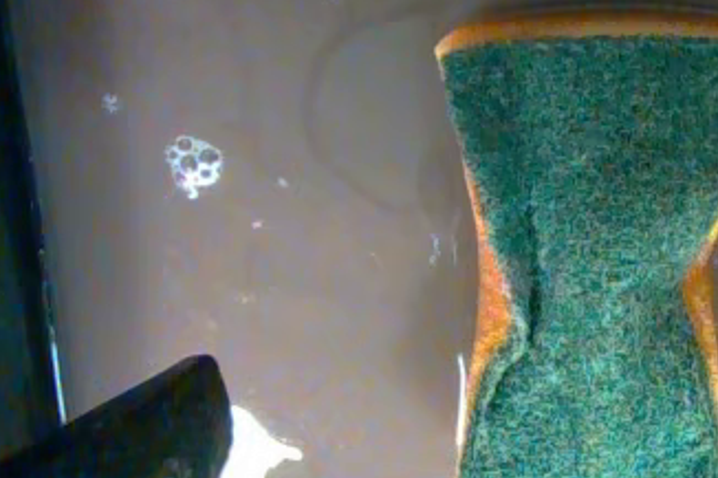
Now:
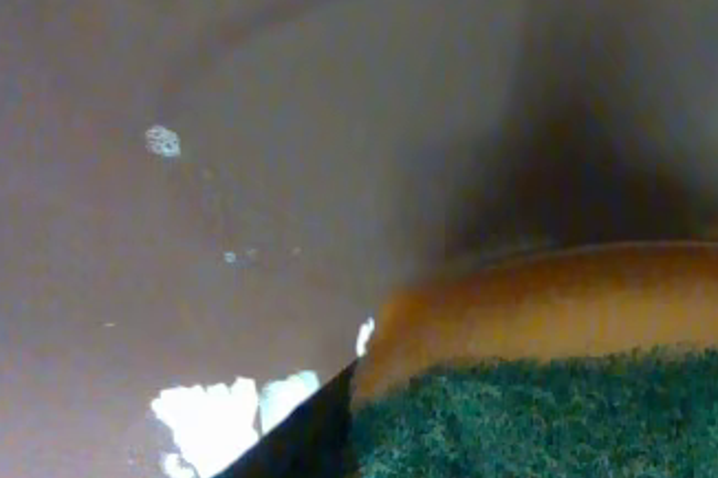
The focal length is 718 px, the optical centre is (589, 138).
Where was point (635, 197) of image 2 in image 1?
[655, 11]
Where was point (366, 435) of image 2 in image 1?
on the gripper
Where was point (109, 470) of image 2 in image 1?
[260, 212]
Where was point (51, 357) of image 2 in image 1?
[226, 122]
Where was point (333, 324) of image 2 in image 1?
[433, 102]
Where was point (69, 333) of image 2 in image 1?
[241, 104]
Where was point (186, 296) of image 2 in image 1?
[328, 77]
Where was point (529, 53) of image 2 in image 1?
out of view
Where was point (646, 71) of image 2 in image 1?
out of view
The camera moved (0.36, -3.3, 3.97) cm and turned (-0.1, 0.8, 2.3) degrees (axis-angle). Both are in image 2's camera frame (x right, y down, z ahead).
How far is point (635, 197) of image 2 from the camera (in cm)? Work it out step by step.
In image 1: (655, 11)
Lens distortion: small
Without the rotation = (655, 11) rotated by (0.1, -0.8, -2.3) degrees = (640, 8)
Parallax in y = 8 - 197 = -189 px
Pixels from centre = 8 - 138 = -130 px
Depth = (focal length * move down - pixels from centre * move ahead) / parallax = (718 * (-3.3) - (-130) * 3.97) / (-189) = (-2369.4 - (-516.1)) / (-189) = -1853.3 / (-189) = 9.8 cm
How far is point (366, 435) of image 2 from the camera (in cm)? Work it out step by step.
In image 1: it moves with the camera, so can't triangulate
Estimated depth ≈ 7.6 cm
